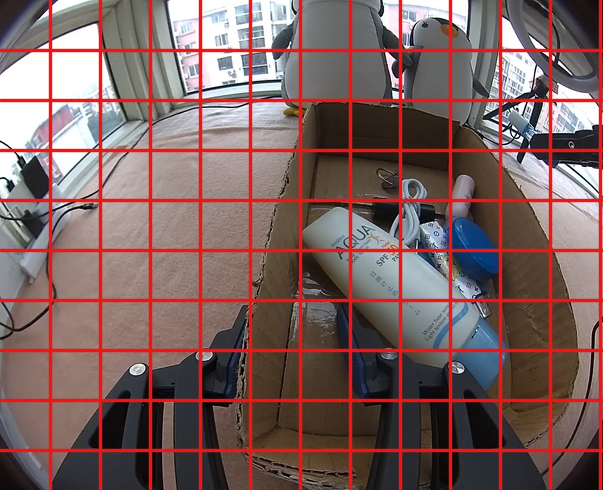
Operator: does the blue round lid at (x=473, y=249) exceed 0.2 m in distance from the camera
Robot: no
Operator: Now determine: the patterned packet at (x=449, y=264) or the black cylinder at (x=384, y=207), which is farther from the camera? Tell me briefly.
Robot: Looks like the black cylinder.
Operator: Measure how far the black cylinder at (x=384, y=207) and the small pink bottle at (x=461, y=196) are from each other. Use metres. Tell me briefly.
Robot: That's roughly 0.073 m.
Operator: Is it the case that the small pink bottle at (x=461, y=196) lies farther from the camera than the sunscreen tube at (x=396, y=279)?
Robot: yes
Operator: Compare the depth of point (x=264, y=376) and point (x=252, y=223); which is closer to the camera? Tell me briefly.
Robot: Point (x=264, y=376), I think.
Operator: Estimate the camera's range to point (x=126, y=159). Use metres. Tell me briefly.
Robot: Maybe 0.294 m.
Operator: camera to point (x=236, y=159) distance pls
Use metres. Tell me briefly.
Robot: Around 0.244 m.
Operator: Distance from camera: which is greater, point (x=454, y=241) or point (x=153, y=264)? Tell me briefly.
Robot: That's point (x=153, y=264).
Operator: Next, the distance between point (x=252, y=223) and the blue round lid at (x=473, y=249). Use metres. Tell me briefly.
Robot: That's roughly 0.162 m.
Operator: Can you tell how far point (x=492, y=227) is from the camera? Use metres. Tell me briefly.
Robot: Roughly 0.140 m.
